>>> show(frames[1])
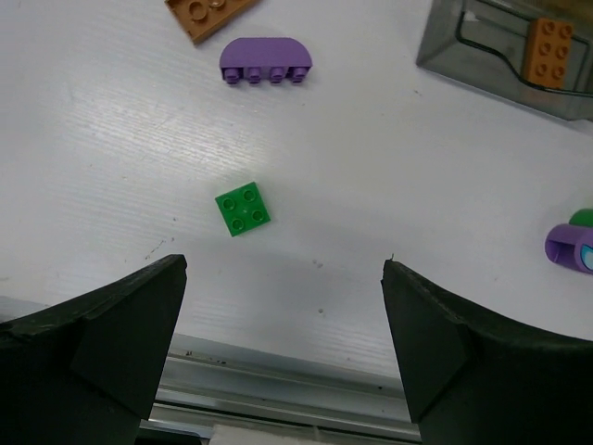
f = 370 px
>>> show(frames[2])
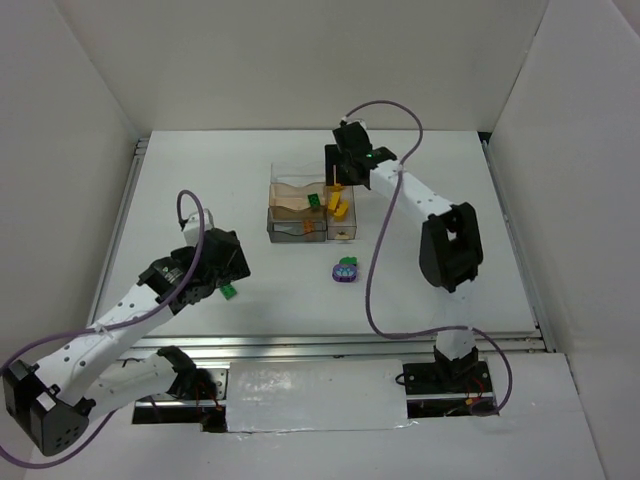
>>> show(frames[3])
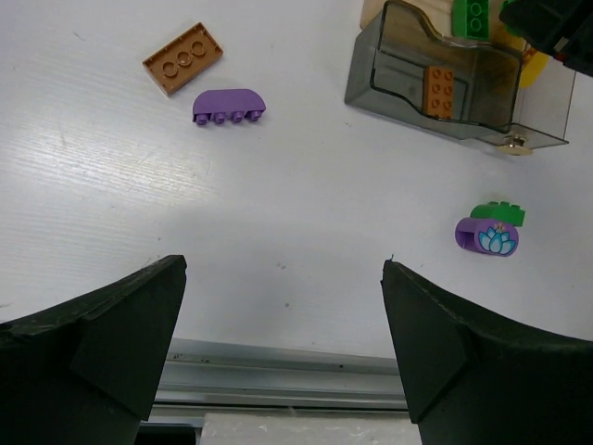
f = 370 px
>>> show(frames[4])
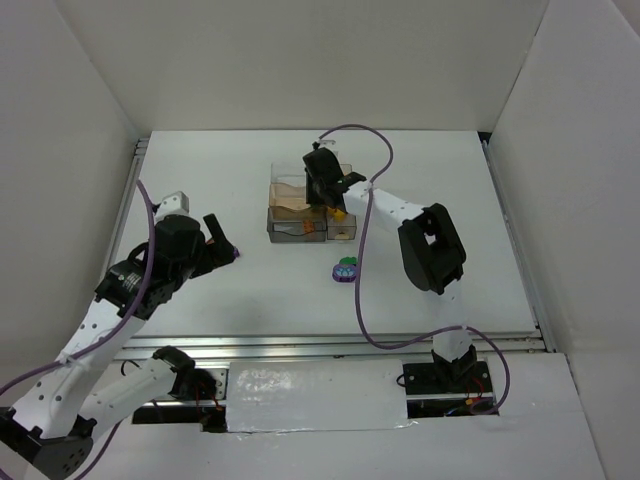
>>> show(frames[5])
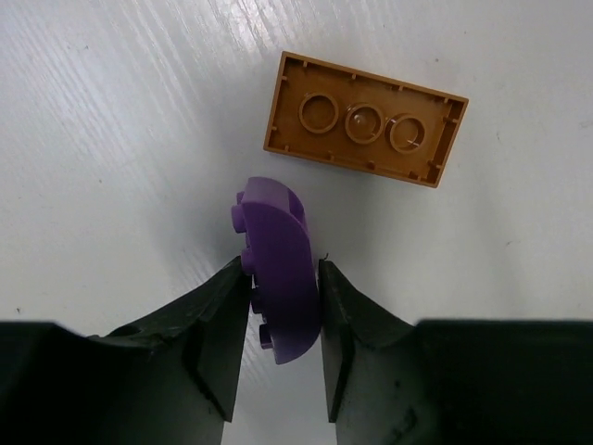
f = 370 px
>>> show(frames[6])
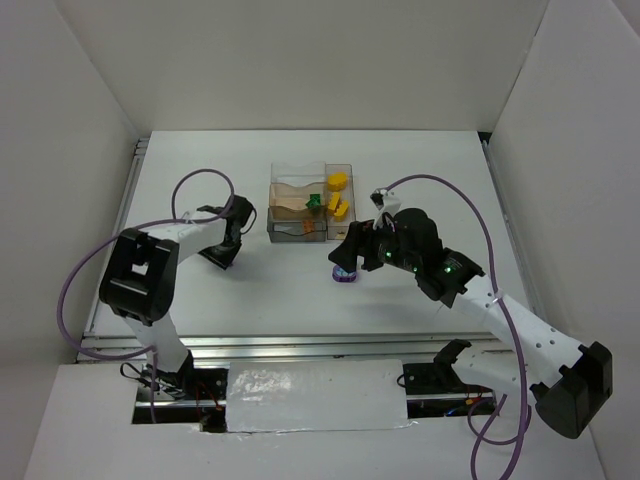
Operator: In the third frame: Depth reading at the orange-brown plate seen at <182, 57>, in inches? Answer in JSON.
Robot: {"result_in": 12.6}
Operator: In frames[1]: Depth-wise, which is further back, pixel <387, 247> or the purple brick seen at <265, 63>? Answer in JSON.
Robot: {"result": "pixel <387, 247>"}
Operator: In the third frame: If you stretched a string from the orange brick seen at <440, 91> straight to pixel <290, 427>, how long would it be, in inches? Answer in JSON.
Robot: {"result_in": 15.3}
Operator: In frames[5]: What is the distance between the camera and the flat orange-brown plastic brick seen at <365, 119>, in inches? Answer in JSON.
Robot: {"result_in": 4.9}
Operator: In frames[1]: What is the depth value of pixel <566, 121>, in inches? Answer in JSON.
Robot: {"result_in": 12.4}
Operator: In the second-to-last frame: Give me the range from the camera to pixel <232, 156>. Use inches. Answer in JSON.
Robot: {"result_in": 5.3}
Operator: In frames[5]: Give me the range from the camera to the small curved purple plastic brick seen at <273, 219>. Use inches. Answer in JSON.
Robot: {"result_in": 4.5}
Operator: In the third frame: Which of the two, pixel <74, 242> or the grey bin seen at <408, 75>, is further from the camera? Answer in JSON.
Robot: {"result": "grey bin seen at <408, 75>"}
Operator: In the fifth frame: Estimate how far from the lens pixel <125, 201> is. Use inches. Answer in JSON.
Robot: {"result_in": 5.5}
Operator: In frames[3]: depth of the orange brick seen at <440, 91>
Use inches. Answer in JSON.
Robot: {"result_in": 15.4}
